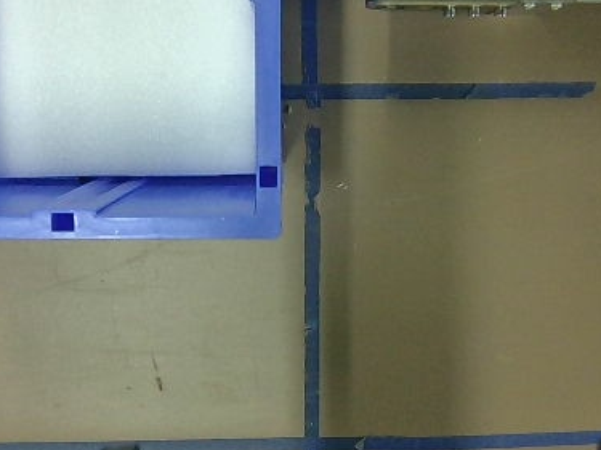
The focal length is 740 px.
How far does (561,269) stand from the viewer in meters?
0.489

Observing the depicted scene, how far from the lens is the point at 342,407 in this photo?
0.503 metres

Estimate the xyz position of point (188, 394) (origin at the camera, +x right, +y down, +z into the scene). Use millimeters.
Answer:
(-75, 113, 501)

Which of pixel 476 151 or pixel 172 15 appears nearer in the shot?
pixel 172 15

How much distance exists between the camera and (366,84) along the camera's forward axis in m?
0.468

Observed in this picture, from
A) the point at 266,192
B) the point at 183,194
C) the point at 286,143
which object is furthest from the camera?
the point at 286,143

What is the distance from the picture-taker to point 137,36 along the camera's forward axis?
17.02 inches

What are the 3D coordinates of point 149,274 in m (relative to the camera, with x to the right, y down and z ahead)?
(-0.098, 0.032, 0.487)

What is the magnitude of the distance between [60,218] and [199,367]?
0.190 meters

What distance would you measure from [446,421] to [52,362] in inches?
10.47

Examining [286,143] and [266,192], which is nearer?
[266,192]

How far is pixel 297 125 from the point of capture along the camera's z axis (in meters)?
0.472

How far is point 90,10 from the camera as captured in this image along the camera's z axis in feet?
1.409

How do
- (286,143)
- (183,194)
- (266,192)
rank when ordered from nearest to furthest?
(266,192)
(183,194)
(286,143)

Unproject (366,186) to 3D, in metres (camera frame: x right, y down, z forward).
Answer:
(0.042, -0.025, 0.479)

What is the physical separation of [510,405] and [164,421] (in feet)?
0.764

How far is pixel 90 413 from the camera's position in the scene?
0.502m

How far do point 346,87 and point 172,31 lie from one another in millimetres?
114

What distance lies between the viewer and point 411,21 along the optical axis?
461mm

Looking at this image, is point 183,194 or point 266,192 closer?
point 266,192

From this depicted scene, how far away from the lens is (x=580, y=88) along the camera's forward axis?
0.469m

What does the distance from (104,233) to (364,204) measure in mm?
192

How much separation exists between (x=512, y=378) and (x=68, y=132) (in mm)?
327
